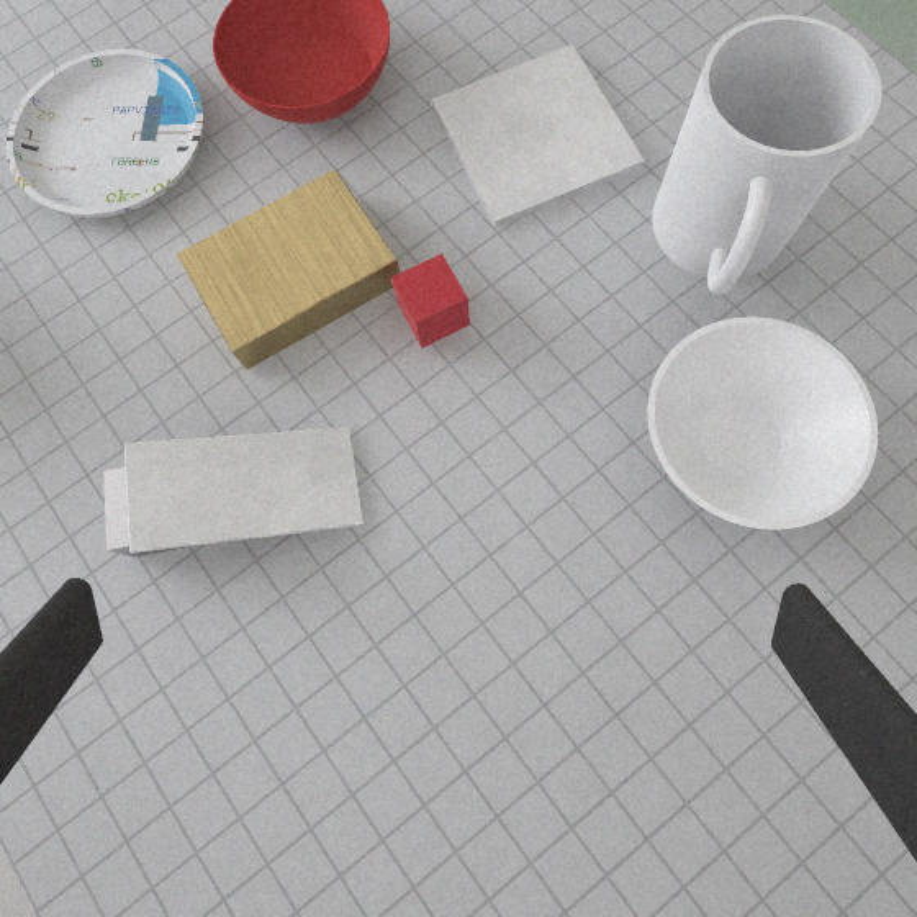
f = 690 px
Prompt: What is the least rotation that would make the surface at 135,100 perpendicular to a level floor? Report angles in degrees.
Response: 90

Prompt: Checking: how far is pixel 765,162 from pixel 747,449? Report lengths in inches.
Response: 5.8

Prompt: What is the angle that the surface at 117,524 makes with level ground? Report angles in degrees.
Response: 0

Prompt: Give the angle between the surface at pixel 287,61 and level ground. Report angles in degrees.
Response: 0

